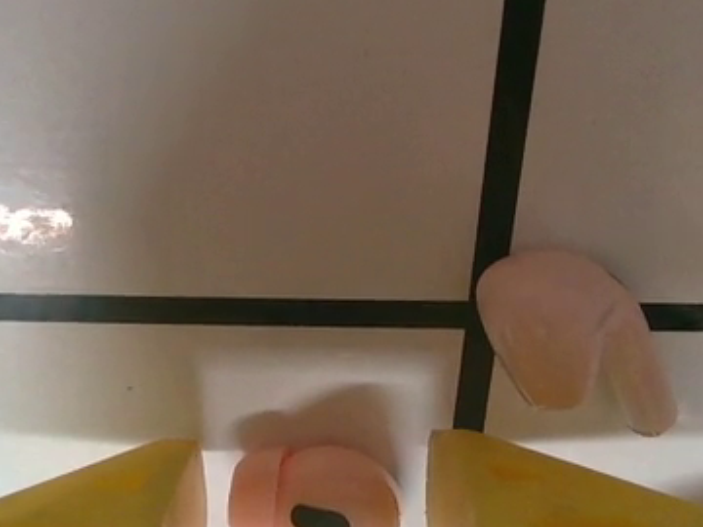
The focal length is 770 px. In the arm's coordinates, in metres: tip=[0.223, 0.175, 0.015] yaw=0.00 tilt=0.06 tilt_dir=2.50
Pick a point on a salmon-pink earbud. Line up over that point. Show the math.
Salmon-pink earbud: at (317, 506)
Spot straight below the gripper: (313, 475)
Gap right in the image ≈ 0.000 m
Gap up in the image ≈ -0.003 m
Image right, in the arm's axes = (cos(yaw), sin(yaw)) = (cos(0.00), sin(0.00)) = (1.000, 0.000)
Image up, in the arm's axes = (-sin(yaw), cos(yaw)) = (0.000, 1.000)
Move = gap right × image right + gap up × image up = 0.000 × (1.000, 0.000) + (-0.003) × (0.000, 1.000) = (0.000, -0.003) m
Target = tip + move = (0.223, 0.175) + (0.000, -0.003) = (0.223, 0.172) m
Length of the move = √(0.000² + (-0.003)²) = 0.003 m
Lined up before the move (within 0.02 m)? 0.003 < 0.02, so yes
